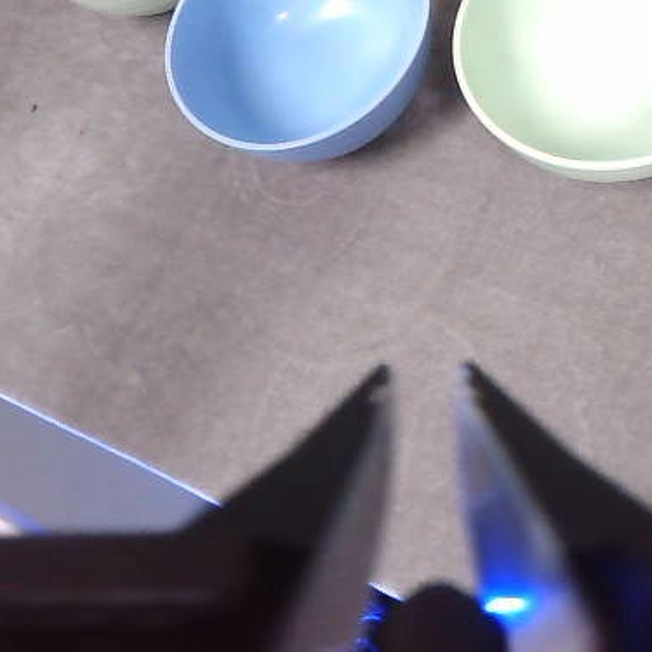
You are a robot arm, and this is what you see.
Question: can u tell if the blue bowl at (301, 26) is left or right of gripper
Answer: I'm going with left.

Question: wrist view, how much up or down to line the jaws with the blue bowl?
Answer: It's 0.8 inches up.

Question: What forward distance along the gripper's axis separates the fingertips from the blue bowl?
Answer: That'd be 13.0 inches.

